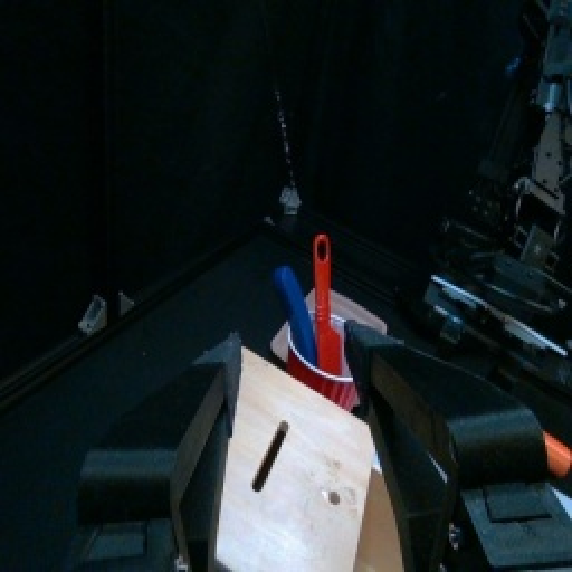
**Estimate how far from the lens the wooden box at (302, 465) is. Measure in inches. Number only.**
10.9

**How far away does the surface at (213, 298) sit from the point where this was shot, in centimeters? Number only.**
60.6

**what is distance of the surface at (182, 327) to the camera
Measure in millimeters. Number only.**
540

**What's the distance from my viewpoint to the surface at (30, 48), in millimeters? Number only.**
330

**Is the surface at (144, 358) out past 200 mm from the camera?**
yep

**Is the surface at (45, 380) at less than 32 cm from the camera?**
nope

